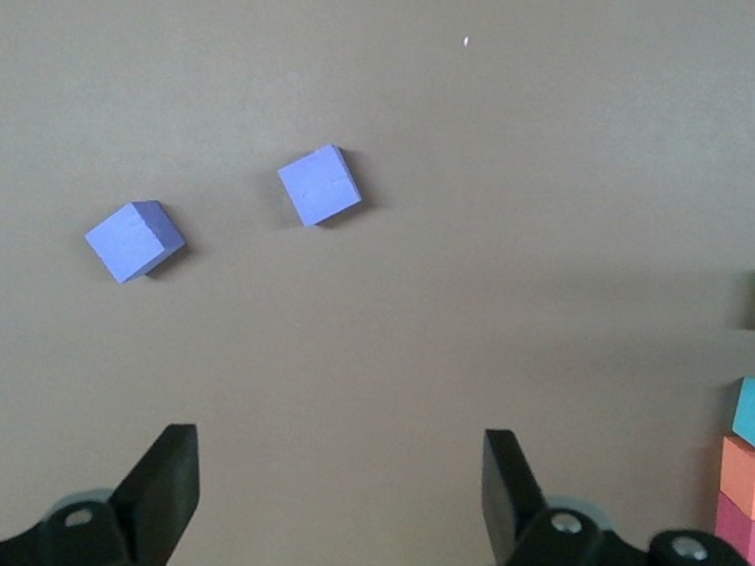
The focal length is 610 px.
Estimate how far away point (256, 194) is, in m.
0.65
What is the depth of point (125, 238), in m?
0.60
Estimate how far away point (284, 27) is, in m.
0.63
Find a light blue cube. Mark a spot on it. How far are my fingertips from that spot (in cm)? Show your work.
Where the fingertips would meet: pixel (340, 471), depth ≈ 16.4 cm
Light blue cube: pixel (137, 237), depth ≈ 60.0 cm
Ahead = object depth - fingertip depth = 60.0 - 16.4 = 43.6 cm
Right of the fingertips ≈ -22.7 cm
Down from the fingertips ≈ -6.5 cm
Distance = √(ahead² + right² + down²) = √(43.6² + (-22.7)² + (-6.5)²) = 49.6 cm
